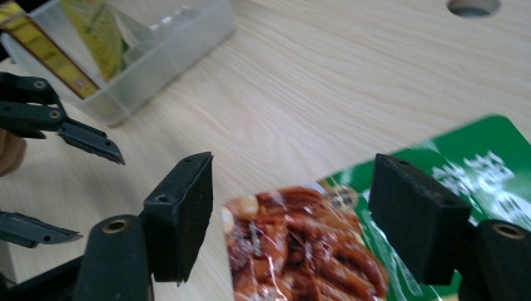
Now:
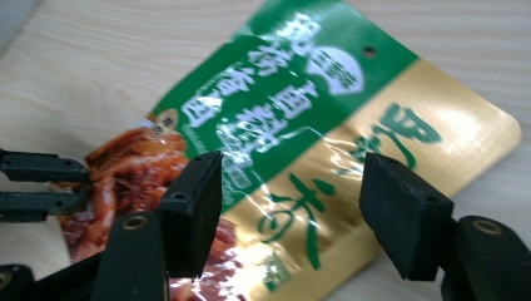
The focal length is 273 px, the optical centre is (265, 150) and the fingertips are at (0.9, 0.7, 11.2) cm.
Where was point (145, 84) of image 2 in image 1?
[320, 150]
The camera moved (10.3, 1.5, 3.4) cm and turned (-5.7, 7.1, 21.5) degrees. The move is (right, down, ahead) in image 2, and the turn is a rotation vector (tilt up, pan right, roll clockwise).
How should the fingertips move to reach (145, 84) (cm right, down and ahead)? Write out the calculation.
In image 1: (320, 150)
Lens distortion: small
Without the rotation = (320, 150) rotated by (5.7, -7.1, -21.5) degrees = (278, 110)
Disparity in x = 278 - 145 = 133 px
Pixels from centre = 278 - 265 = 13 px
Depth = (focal length × move right - pixels from centre × move ahead) / disparity = (273 × 10.3 - 13 × 3.4) / 133 = (2811.9 - 44.2) / 133 = 2767.7 / 133 = 20.8 cm
Right of the camera = (x - centre x) × depth / focal length = (145 - 265) × 20.8 / 273 = -9.1 cm
Down from the camera = (y - centre y) × depth / focal length = (84 - 150) × 20.8 / 273 = -5.0 cm
From the fingertips = (right, down, depth) - fingertips = (-9.1, -5.0, 20.8) - (0.9, 0.7, 11.2) = (-10.0, -5.7, 9.6) cm
If I closed now, would that point be between the fingertips? no
